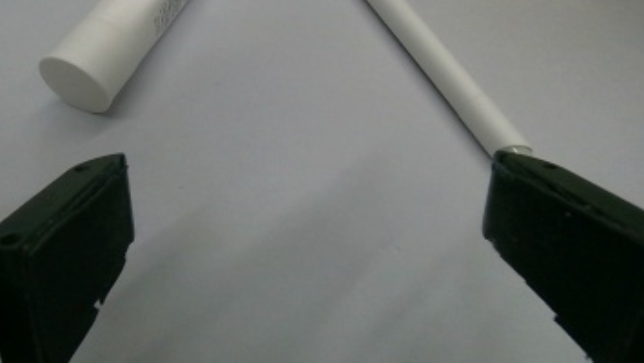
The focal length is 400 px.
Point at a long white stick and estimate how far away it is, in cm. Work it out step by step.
Position in the image: (421, 46)
Edge pixels: (410, 55), (434, 34)
Apparent span = √((434 - 410)² + (55 - 34)²) = 32 px
Real span ≈ 1.3 cm
Distance = focal length × real span / apparent span = 400 × 1.3 / 32 = 16.2 cm
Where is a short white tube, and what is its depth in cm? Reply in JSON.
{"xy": [127, 22], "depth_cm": 13.8}
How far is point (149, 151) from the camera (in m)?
0.136
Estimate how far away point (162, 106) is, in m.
0.147
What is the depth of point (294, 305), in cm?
11.4
